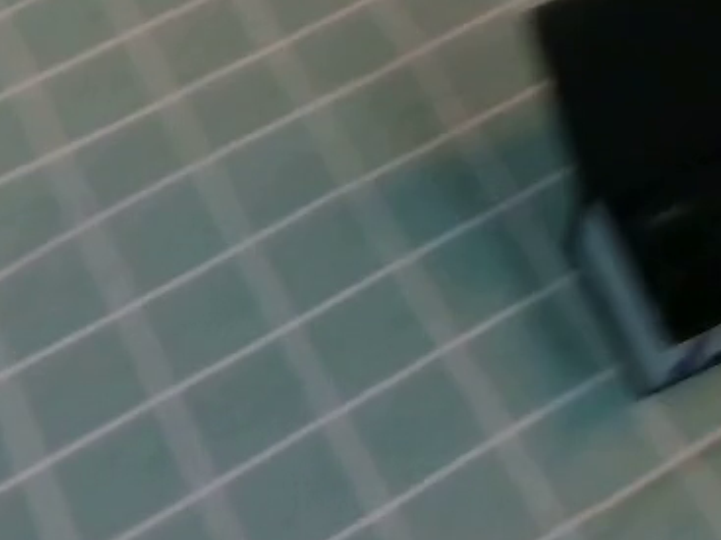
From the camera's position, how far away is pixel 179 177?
1.556ft

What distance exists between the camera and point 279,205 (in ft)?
1.52

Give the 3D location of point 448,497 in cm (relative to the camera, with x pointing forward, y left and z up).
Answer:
(40.4, -3.0, -7.8)

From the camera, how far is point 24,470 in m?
0.42

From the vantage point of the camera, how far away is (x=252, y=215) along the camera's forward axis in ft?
1.52

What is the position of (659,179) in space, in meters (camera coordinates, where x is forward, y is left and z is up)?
(0.403, -0.102, 0.031)

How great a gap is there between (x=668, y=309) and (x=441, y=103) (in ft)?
0.46

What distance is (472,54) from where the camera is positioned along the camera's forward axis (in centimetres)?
48.9

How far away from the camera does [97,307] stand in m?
0.45

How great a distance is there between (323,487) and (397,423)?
34 millimetres

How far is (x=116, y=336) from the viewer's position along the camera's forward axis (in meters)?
0.44

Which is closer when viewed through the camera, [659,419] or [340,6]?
[659,419]

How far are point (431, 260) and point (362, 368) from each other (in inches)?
1.99

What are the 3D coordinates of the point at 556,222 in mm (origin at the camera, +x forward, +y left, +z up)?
(448, -75, 18)

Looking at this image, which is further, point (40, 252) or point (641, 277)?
point (40, 252)

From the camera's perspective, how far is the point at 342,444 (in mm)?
416

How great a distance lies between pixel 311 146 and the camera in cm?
47.6

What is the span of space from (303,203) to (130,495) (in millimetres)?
128

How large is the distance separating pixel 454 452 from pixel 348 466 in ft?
0.12

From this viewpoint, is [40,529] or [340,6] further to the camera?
[340,6]

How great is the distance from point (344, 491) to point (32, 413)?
117mm
